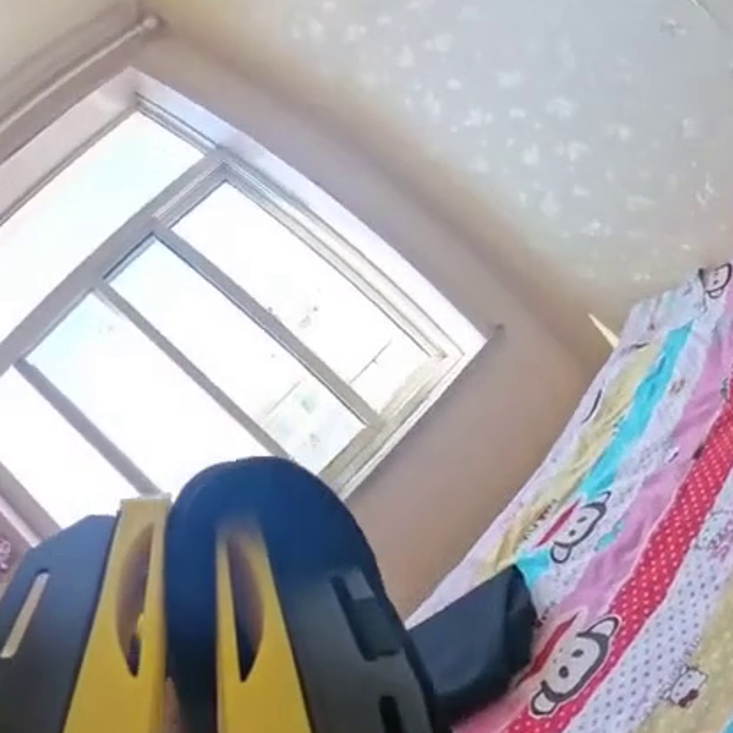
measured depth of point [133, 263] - 1.96 m
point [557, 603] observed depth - 0.87 m
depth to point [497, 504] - 1.79 m
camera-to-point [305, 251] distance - 2.18 m
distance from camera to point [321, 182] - 2.03 m
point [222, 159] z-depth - 2.16 m
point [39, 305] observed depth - 1.76 m
